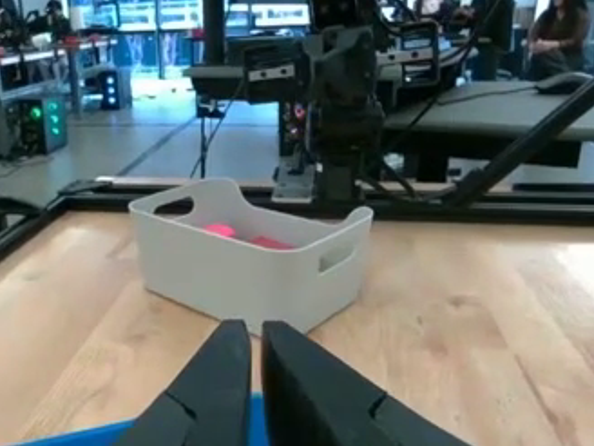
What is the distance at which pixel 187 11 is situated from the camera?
4.782 metres

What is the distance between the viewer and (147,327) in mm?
485

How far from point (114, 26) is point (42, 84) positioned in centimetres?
76.9

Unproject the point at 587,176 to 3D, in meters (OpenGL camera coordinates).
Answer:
(0.428, 0.068, -0.965)

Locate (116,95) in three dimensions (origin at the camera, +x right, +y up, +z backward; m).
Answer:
(-1.550, 1.101, -4.892)

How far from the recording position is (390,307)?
53.9cm

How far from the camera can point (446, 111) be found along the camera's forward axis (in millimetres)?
1124

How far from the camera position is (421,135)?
42.11 inches

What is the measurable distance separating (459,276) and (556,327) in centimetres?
10.9

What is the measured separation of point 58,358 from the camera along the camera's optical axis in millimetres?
435

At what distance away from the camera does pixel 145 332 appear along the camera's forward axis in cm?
47.8

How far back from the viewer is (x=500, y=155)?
769mm

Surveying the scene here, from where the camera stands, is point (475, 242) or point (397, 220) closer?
point (475, 242)

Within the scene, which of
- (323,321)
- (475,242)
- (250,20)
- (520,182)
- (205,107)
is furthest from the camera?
(205,107)

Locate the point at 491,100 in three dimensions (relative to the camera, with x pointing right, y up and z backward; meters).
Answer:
(0.368, 0.236, -1.219)

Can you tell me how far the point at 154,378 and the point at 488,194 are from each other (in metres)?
0.540

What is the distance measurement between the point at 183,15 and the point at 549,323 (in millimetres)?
4763

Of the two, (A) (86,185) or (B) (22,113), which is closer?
(A) (86,185)

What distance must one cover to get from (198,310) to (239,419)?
45.7 centimetres

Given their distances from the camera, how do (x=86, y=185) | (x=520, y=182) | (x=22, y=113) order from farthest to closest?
(x=22, y=113) → (x=520, y=182) → (x=86, y=185)

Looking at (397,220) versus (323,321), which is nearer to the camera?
(323,321)

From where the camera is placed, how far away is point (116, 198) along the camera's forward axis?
78.2cm

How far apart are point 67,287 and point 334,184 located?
353 mm
